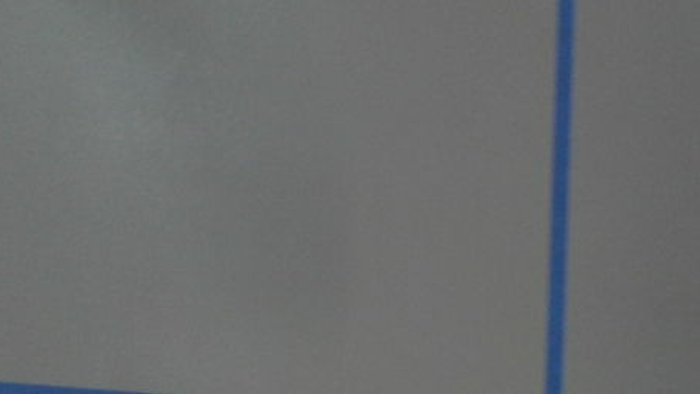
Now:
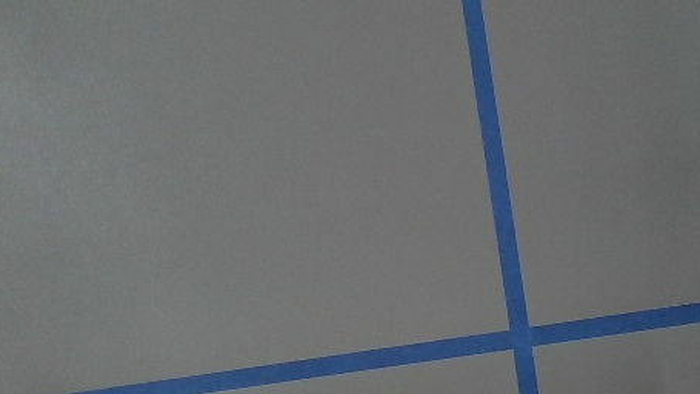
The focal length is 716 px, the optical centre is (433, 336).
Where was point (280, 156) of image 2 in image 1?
[374, 226]
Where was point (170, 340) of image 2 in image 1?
[245, 366]
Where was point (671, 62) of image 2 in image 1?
out of view
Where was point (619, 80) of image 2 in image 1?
[688, 223]
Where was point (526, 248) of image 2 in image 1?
[573, 354]
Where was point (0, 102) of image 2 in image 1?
[144, 127]
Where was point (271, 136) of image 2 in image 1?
[370, 207]
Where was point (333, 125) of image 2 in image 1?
[426, 209]
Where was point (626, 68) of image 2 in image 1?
[697, 213]
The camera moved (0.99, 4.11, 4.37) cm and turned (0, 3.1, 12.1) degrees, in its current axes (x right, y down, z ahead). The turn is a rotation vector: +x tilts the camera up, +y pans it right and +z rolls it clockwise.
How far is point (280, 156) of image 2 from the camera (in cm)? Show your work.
Match in image 1: (374, 226)
Lens distortion: small
Without the rotation = (374, 226) rotated by (0, -3.1, -12.1) degrees = (313, 244)
Parallax in y = 244 - 156 = 88 px
Pixels from centre = 244 - 336 = -92 px
Depth = (focal length × move down - pixels from centre × move ahead) / parallax = (716 × 4.11 - (-92) × 4.37) / 88 = (2942.76 - (-402.04)) / 88 = 3344.8 / 88 = 38.0 cm
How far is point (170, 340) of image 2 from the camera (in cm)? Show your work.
Match in image 1: (245, 366)
Lens distortion: small
Without the rotation = (245, 366) rotated by (0, -3.1, -12.1) degrees = (214, 410)
Parallax in y = 410 - 340 = 70 px
Pixels from centre = 410 - 336 = 74 px
Depth = (focal length × move down - pixels from centre × move ahead) / parallax = (716 × 4.11 - 74 × 4.37) / 70 = (2942.76 - 323.38) / 70 = 2619.38 / 70 = 37.4 cm
